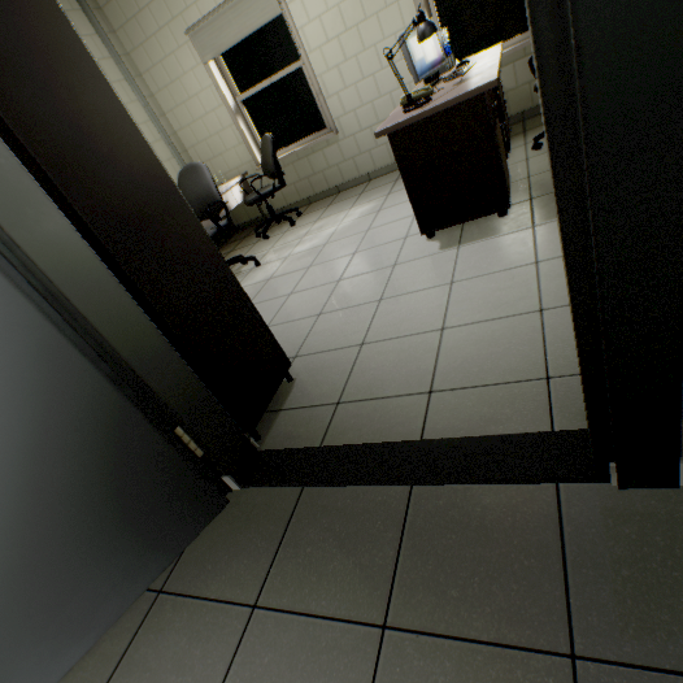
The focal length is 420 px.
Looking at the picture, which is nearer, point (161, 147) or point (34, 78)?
point (34, 78)

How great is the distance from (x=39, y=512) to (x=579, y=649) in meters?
1.66

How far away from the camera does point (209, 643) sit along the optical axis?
137cm

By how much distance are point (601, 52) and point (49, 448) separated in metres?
1.75

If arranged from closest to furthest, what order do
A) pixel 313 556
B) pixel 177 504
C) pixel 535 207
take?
pixel 313 556
pixel 177 504
pixel 535 207

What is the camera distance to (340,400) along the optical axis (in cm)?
216

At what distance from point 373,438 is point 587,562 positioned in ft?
3.07

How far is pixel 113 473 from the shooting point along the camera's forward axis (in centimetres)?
153

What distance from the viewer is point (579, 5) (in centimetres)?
63

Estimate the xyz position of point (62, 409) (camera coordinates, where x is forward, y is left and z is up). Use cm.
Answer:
(141, 93, -23)

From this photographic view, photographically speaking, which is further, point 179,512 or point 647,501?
point 179,512

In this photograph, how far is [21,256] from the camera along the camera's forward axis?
53.9 inches

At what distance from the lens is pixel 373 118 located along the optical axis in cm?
549

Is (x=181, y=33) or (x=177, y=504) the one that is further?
(x=181, y=33)

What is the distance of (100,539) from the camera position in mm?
1518

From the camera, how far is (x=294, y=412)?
226 centimetres

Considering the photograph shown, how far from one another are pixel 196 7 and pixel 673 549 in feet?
22.3

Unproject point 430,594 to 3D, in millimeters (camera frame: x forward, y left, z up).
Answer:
(1189, -268, -761)

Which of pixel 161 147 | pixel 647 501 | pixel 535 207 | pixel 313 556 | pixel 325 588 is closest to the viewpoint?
pixel 647 501

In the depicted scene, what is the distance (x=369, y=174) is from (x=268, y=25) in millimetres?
2079

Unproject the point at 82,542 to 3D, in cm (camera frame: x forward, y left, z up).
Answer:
(148, 93, -73)

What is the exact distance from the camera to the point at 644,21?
2.03 feet

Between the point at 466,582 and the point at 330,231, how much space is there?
13.5 ft
